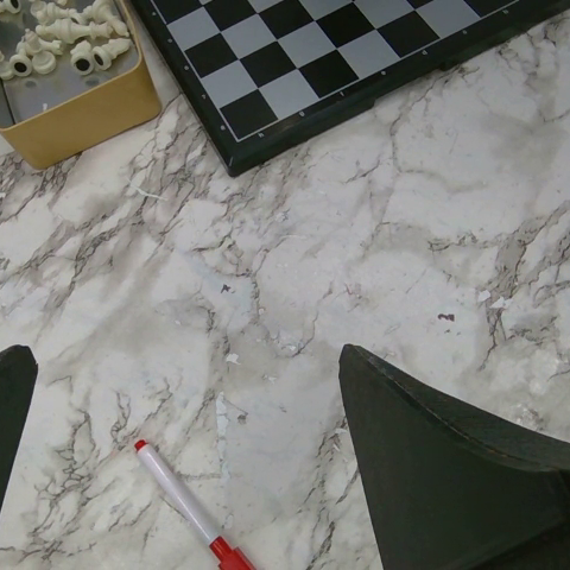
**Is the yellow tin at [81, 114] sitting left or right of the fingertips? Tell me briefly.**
From what I can see, left.

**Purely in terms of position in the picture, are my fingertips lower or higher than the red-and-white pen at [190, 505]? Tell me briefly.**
In the picture, the fingertips appear higher than the red-and-white pen at [190, 505].

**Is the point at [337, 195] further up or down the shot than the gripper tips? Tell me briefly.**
In the shot, the point at [337, 195] appears further up.

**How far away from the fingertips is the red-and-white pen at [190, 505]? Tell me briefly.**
Looks like 179 millimeters.

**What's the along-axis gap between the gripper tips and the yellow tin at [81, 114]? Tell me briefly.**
Still 248 millimeters.

